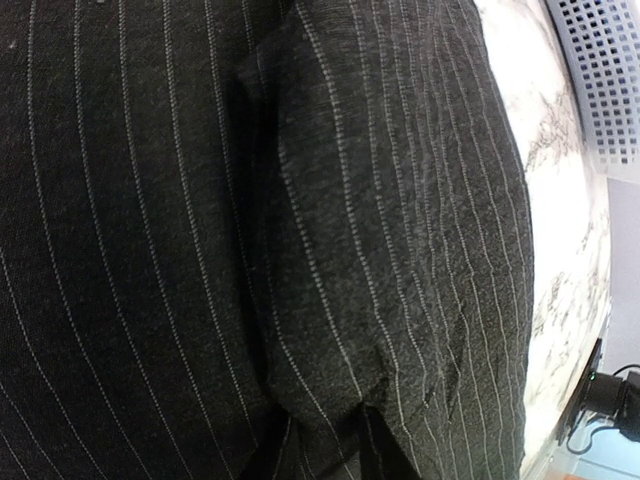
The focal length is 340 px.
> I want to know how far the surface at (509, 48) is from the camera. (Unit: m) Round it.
0.18 m
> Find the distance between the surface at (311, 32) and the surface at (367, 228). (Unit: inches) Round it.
2 in
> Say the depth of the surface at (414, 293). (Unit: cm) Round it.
10 cm
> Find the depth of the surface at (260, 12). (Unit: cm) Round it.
8 cm
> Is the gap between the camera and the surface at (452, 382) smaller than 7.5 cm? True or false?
false
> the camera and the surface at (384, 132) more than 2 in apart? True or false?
true
